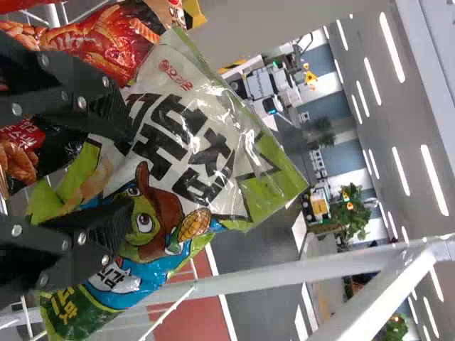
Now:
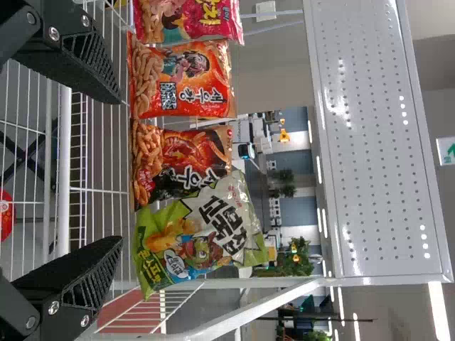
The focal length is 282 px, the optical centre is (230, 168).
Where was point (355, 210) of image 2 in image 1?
out of view
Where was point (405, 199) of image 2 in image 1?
out of view
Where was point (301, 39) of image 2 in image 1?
out of view
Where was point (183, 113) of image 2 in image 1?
out of view
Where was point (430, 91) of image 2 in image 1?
out of view
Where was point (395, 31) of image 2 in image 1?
out of view
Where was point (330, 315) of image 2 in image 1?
hidden
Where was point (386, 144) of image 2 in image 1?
out of view
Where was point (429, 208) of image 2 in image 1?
out of view
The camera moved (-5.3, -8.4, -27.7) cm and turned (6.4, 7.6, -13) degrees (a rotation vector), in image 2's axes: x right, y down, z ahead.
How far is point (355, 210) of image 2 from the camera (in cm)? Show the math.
Match in image 1: out of view, so can't triangulate
Depth by eye ≈ 50.6 cm
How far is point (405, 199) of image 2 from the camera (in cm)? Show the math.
Match in image 1: out of view, so can't triangulate
Depth by eye ≈ 49.4 cm
